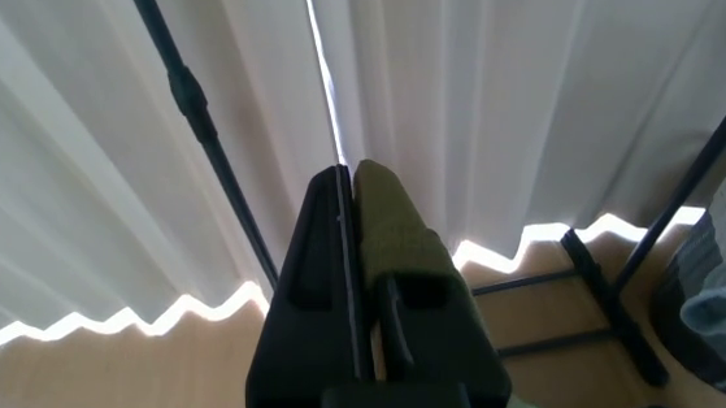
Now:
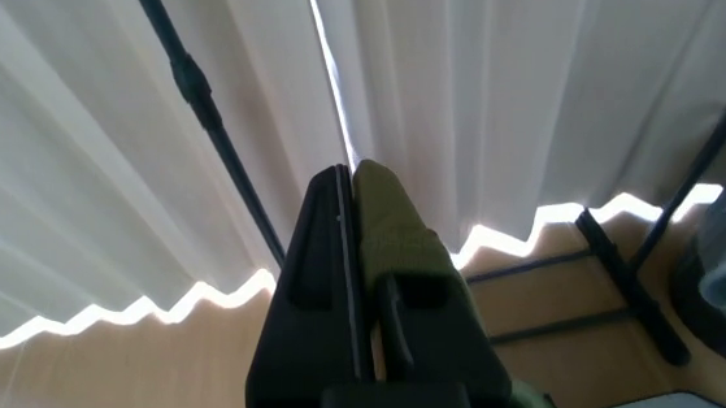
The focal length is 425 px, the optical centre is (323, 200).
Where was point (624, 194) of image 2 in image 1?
[607, 214]
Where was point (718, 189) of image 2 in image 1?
[700, 211]
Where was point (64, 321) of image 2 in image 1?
[44, 327]
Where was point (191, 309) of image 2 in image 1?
[176, 322]
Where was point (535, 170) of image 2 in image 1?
[524, 190]
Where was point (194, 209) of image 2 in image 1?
[183, 218]
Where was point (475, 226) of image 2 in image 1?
[463, 242]
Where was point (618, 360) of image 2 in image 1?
[600, 380]
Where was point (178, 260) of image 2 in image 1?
[164, 272]
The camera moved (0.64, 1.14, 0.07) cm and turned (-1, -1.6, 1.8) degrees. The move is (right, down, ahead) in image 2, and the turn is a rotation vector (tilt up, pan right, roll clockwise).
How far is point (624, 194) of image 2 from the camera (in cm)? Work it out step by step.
Match in image 1: (607, 214)
Lens distortion: small
Without the rotation = (607, 214) rotated by (1, 1.6, -1.8) degrees = (625, 197)
Shift in y = 197 - 194 = 3 px, too small to triangulate
Depth by eye ≈ 111.8 cm
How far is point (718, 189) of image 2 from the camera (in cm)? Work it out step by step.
Match in image 1: (700, 211)
Lens distortion: small
Without the rotation = (700, 211) rotated by (1, 1.6, -1.8) degrees = (722, 191)
Shift in x = 722 - 718 = 4 px, too small to triangulate
Depth by eye ≈ 97.9 cm
